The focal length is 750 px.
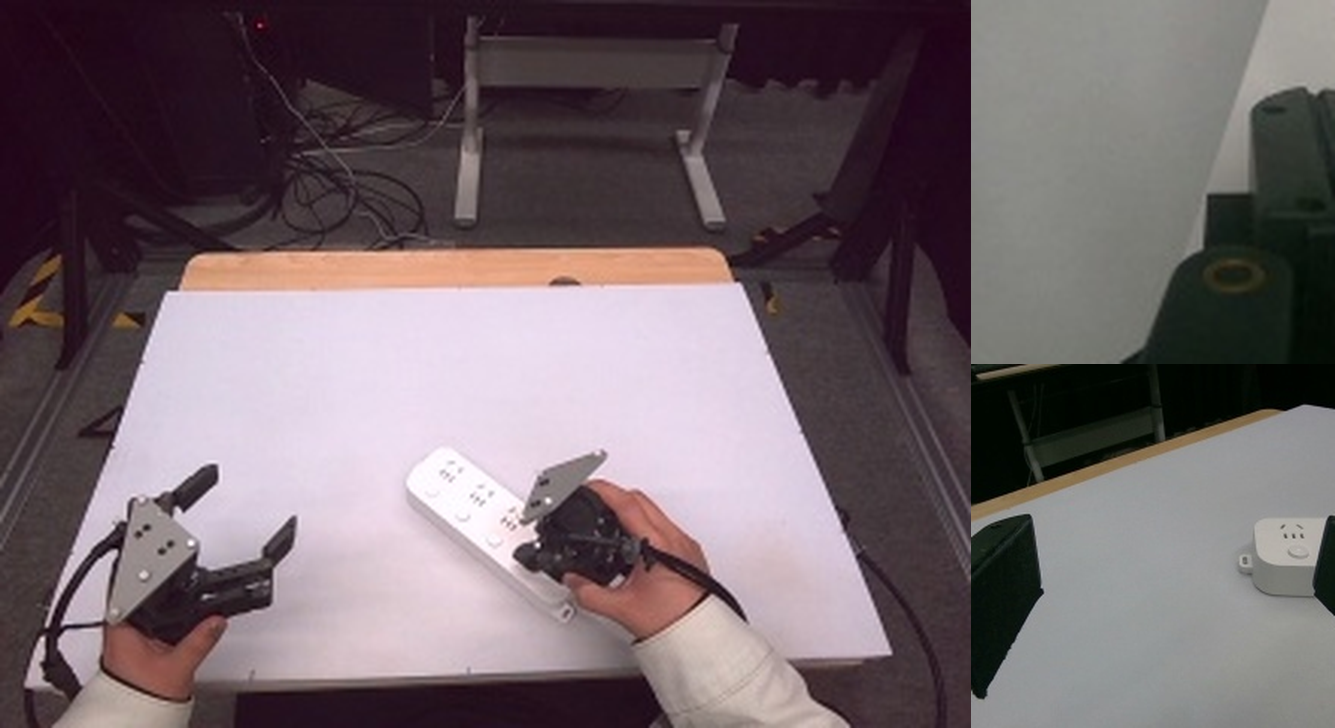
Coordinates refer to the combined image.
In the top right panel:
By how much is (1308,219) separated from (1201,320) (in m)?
0.02

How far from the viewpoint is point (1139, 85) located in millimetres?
153

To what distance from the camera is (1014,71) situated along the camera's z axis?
0.514 feet

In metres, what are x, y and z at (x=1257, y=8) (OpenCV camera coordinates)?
(0.022, -0.036, 0.153)

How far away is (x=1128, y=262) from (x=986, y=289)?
2.8cm

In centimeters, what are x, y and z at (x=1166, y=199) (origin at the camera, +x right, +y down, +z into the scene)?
(0.3, 0.3, 14.8)

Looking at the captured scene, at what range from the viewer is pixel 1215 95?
151mm

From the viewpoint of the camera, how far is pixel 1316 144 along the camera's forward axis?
86 mm

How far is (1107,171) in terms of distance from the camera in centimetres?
15.1

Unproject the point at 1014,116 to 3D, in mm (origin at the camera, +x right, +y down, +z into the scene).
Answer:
(-28, -14, 155)

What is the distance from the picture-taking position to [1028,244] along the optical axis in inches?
5.92

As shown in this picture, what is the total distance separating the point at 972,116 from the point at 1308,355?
101 mm

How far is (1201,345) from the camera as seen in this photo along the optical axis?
62 mm

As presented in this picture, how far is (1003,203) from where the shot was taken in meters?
0.15

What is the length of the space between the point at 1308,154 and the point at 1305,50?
2.9cm

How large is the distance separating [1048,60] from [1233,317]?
102 mm

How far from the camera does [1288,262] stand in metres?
0.07
